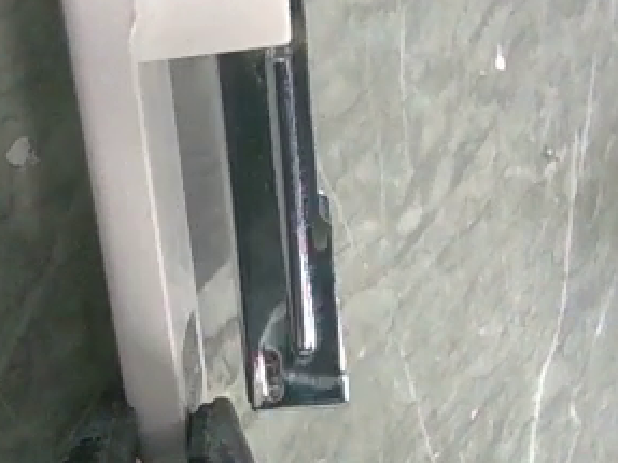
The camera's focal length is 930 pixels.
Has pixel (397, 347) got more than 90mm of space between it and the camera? yes
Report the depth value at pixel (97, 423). 121mm
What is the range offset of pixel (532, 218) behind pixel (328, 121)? 71mm
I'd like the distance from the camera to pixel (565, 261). 274mm
